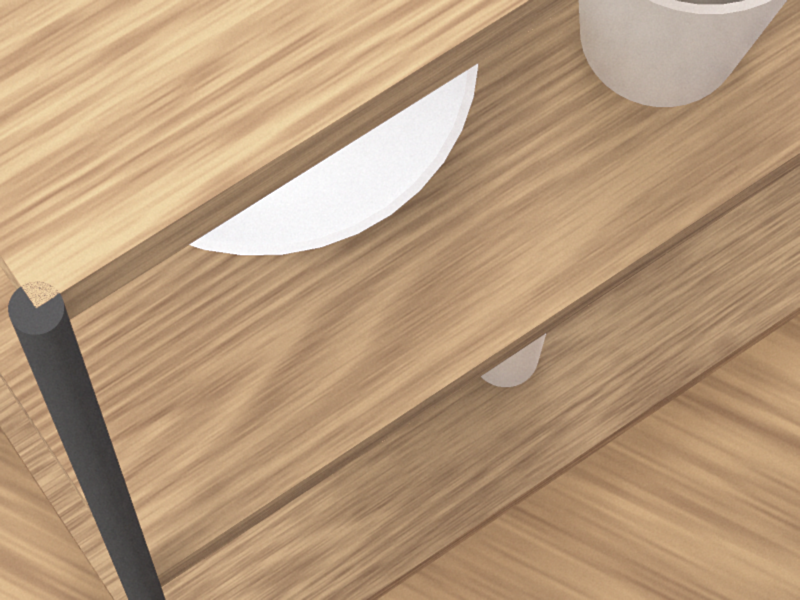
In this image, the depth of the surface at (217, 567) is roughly 103.1 cm.
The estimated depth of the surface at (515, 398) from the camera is 105.8 cm.
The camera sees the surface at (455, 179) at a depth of 78.9 cm.
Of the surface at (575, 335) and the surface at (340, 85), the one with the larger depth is the surface at (575, 335).
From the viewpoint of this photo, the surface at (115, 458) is 59.0 cm away.
